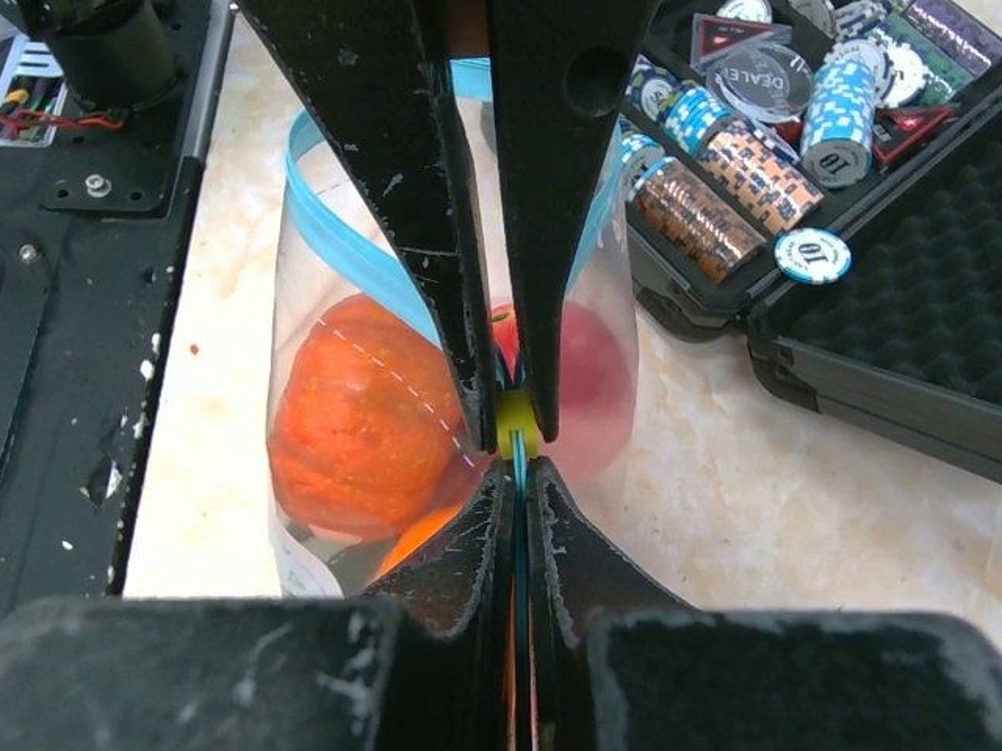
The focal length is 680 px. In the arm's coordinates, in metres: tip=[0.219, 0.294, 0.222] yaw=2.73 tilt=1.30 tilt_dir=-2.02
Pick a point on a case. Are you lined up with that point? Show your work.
Case: pixel (999, 343)
Spot straight below the gripper: (524, 473)
Error right in the image ≈ 0.232 m
Error up in the image ≈ 0.103 m
Image right, in the arm's axes = (cos(yaw), sin(yaw)) = (cos(2.73), sin(2.73)) = (-0.916, 0.400)
Image up, in the arm's axes = (-sin(yaw), cos(yaw)) = (-0.400, -0.916)
Move = error right × image right + error up × image up = 0.232 × (-0.916, 0.400) + 0.103 × (-0.400, -0.916) = (-0.254, -0.002) m
Target = tip + move = (0.219, 0.294) + (-0.254, -0.002) = (-0.035, 0.292) m
Distance to move = √((-0.254)² + (-0.002)²) = 0.254 m
Lined up (within 0.02 m)? 0.254 ≥ 0.02, so no
